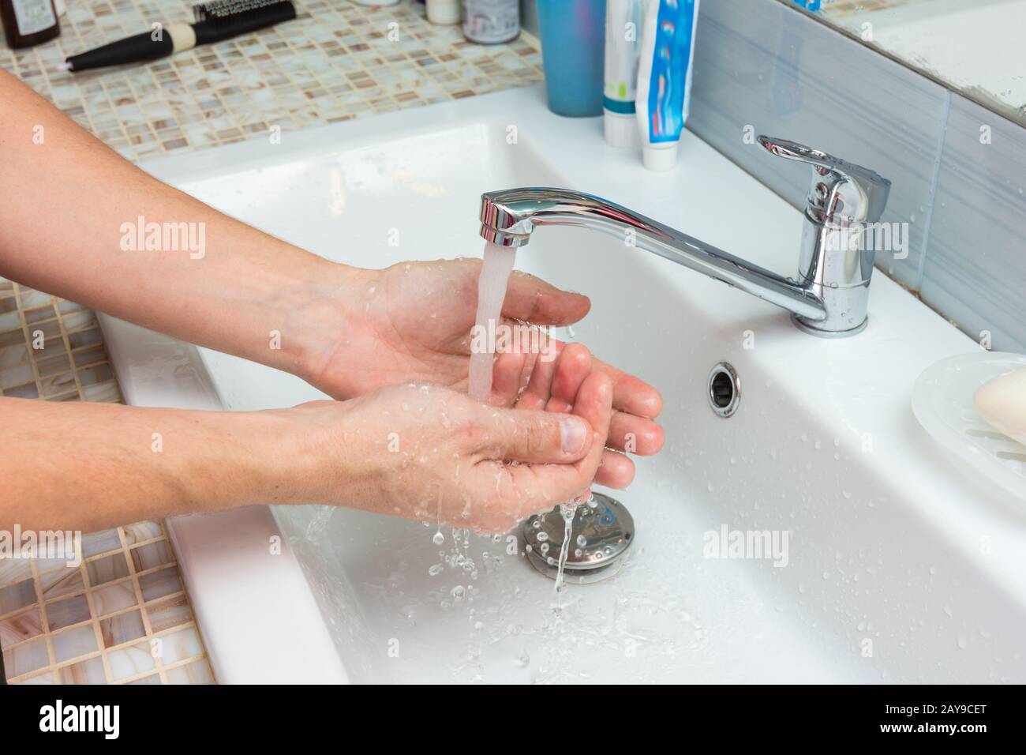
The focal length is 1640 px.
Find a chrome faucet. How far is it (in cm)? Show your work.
Position in the image: (820, 251)
Edges: (481, 211), (872, 253)
Size in the image = √((872 − 481)² + (253 − 211)²) = 393 px
Real size ≈ 22.8 cm
Depth = focal length × real size / size in the image = 1640 × 22.8 / 393 = 95.1 cm
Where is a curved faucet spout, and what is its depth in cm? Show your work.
Position in the image: (642, 234)
Edges: (484, 194), (823, 302)
Size in the image = √((823 − 484)² + (302 − 194)²) = 356 px
Real size ≈ 19.7 cm
Depth = focal length × real size / size in the image = 1640 × 19.7 / 356 = 90.8 cm
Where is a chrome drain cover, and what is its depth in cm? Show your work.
Position in the image: (586, 536)
Edges: (527, 547), (633, 525)
Size in the image = √((633 − 527)² + (547 − 525)²) = 108 px
Real size ≈ 7.0 cm
Depth = focal length × real size / size in the image = 1640 × 7.0 / 108 = 106.3 cm
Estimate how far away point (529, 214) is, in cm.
88.2
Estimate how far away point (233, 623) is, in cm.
83.7
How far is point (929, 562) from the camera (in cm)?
89.7
